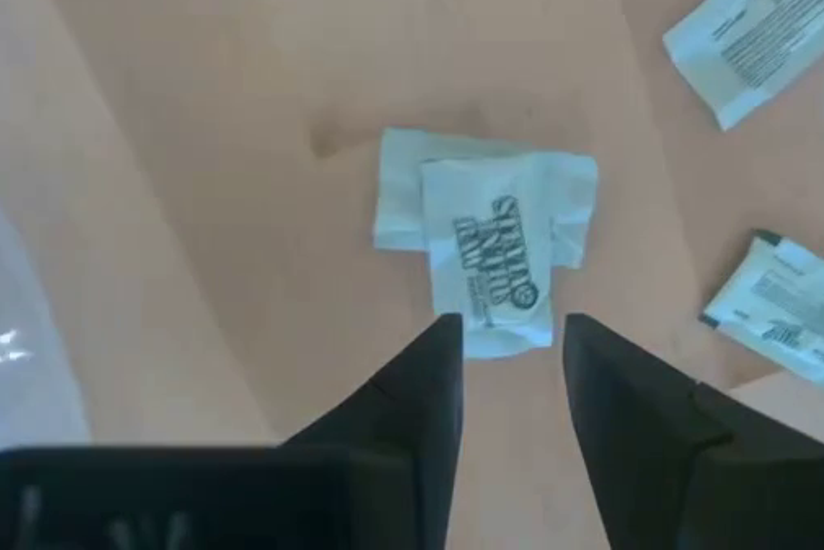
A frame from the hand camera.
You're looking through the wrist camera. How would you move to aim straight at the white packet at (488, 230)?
0.1 centimetres to the left, then 1.1 centimetres up.
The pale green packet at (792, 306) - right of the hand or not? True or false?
True.
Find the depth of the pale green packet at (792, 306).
16.4 centimetres.
